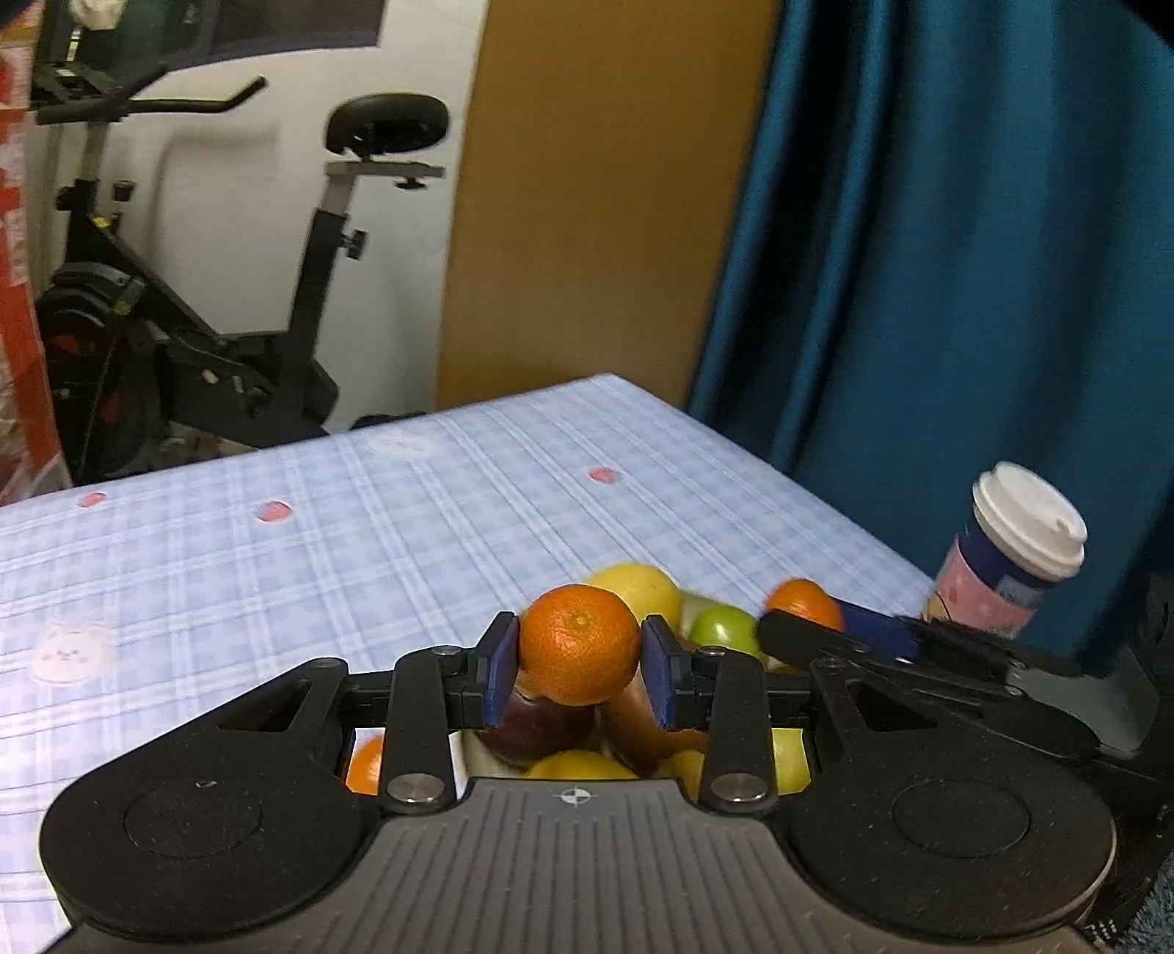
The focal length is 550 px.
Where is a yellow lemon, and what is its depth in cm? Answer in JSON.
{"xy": [643, 589], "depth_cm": 26.2}
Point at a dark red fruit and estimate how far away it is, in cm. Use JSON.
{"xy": [539, 722], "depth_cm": 20.4}
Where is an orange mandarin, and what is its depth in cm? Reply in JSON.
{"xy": [580, 653], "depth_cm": 13.3}
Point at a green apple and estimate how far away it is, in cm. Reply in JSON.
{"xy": [723, 630], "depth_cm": 26.3}
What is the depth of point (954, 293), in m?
0.356
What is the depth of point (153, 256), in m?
0.919
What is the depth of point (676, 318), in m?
0.624
